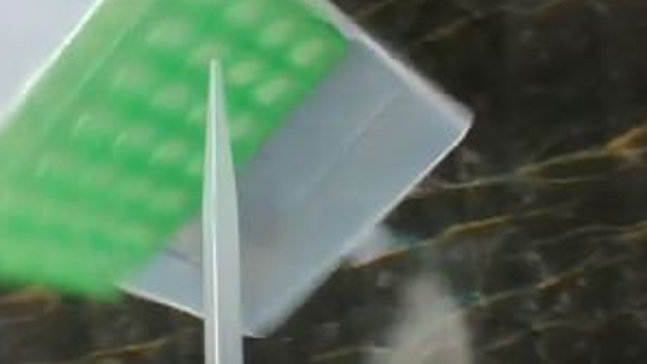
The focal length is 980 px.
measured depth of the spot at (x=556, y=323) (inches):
18
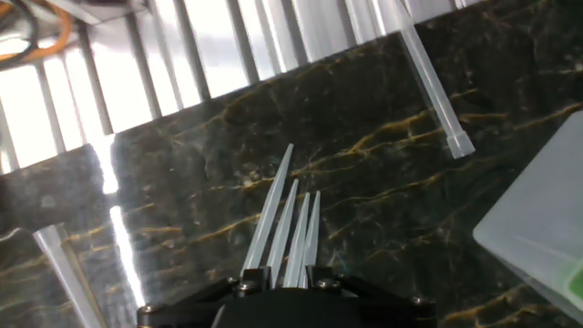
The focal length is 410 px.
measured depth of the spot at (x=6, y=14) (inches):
12
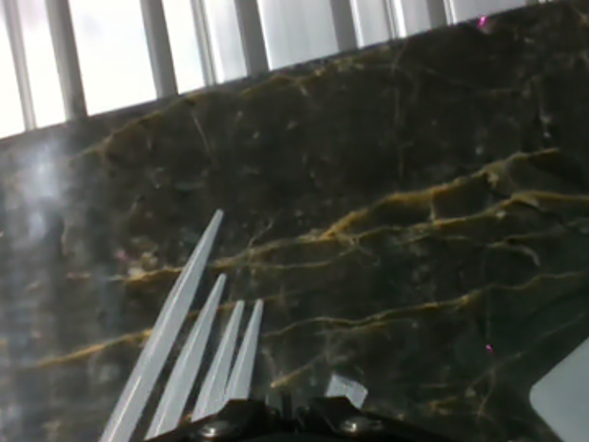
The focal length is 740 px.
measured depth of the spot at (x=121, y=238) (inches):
12
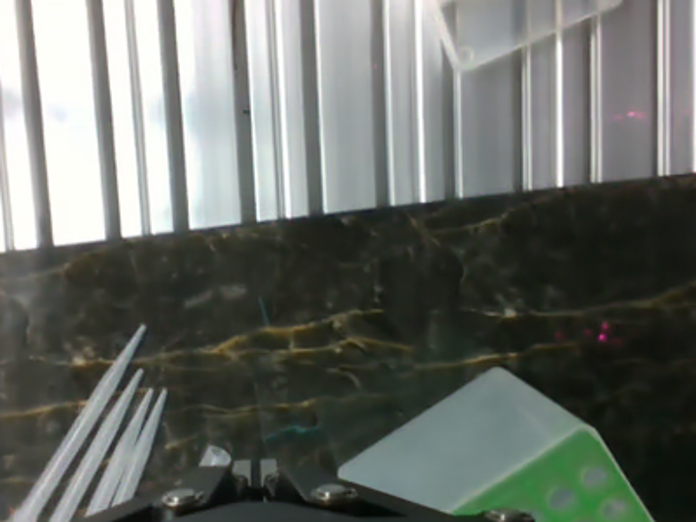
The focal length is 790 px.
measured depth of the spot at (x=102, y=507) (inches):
18
